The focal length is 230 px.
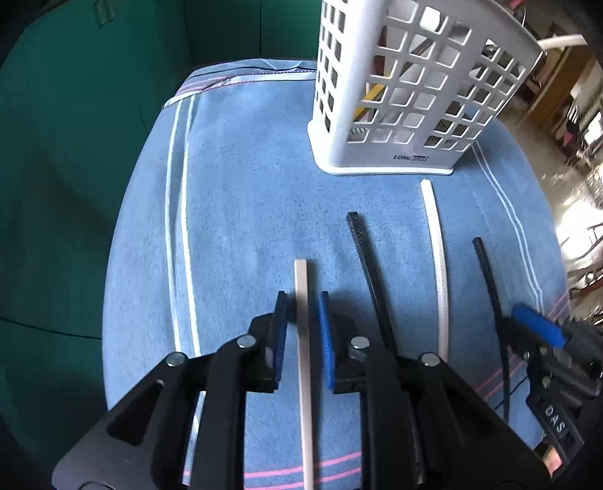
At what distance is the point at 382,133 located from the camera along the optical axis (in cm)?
13.4

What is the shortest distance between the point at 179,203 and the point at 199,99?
0.125 m

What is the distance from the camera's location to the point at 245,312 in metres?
0.123

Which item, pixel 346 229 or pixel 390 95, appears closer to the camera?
pixel 390 95

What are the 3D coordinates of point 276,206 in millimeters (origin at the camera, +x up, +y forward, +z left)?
(22, 151, 16)

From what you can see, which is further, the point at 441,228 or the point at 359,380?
the point at 441,228

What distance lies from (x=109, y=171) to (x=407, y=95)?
0.740 meters

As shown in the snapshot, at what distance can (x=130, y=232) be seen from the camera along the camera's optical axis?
0.133m

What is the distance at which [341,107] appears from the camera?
114 mm

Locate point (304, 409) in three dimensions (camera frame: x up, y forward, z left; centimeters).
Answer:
(-9.4, 10.3, -0.2)

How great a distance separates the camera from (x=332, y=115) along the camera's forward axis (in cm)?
12.4

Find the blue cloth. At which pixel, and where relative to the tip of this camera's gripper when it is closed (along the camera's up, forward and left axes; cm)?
(234, 211), offset (5.3, 1.6, 4.3)

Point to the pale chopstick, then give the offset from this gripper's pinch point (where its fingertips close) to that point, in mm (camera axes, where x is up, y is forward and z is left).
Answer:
[302, 279], offset (12, 2, -1)

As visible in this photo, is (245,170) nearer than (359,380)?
No

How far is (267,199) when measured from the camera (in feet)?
0.498

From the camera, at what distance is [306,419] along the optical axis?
100 millimetres

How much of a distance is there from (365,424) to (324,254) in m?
0.104

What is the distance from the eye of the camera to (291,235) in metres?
0.144

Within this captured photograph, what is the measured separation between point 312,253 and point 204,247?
0.220ft

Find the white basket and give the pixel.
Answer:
[396, 94]
